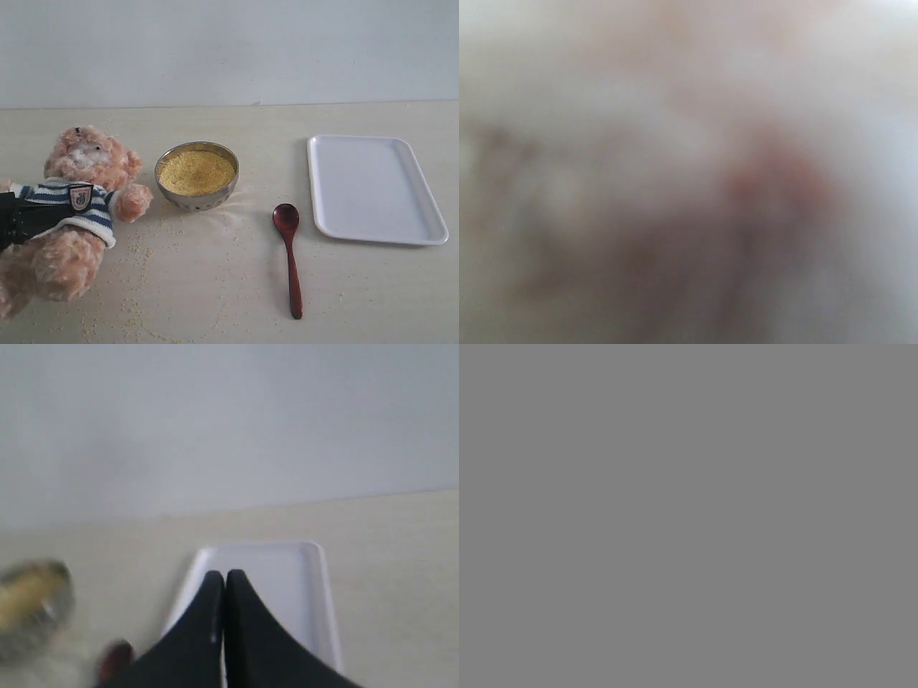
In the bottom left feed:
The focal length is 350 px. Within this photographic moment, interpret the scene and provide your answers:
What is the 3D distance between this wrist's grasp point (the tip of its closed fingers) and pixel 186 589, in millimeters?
390

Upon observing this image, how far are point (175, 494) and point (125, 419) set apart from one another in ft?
0.56

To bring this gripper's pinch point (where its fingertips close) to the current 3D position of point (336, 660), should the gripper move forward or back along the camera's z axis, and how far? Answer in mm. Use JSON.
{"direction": "forward", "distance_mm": 228}

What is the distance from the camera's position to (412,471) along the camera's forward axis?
64.3 centimetres

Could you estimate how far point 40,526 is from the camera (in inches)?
30.12

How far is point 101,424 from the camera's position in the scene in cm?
65.5

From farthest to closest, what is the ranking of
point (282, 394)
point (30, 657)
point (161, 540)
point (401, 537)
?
point (161, 540), point (282, 394), point (401, 537), point (30, 657)

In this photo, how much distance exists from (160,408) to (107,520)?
270 mm

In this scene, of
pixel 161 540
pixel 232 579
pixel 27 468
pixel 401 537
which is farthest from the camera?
pixel 27 468

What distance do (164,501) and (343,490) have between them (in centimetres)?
35.1

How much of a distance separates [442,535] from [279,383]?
0.34 m

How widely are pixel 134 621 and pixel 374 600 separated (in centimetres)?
30.1

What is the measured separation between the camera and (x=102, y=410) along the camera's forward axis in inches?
25.32

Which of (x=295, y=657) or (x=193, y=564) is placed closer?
(x=295, y=657)

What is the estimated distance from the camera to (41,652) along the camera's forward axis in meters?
0.44

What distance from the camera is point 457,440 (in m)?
0.61

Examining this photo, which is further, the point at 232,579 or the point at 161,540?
the point at 161,540

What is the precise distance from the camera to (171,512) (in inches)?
28.47

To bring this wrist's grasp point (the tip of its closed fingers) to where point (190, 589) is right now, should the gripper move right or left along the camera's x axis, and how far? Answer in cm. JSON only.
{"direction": "left", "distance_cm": 5.2}

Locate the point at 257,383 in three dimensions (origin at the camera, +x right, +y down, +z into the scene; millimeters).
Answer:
(50, -198, 599)

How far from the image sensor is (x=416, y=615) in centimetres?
38.9

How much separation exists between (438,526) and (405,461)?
0.14 meters

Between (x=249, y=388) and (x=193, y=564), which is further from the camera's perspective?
(x=249, y=388)

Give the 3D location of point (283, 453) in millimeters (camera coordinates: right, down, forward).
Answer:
(101, -87, 650)

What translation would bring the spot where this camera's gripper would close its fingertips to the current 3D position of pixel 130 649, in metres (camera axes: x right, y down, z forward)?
(-0.113, 0.141, 0.293)

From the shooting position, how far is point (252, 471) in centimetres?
67.1

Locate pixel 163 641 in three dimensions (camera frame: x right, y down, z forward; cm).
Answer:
(-1.4, 3.0, 7.5)
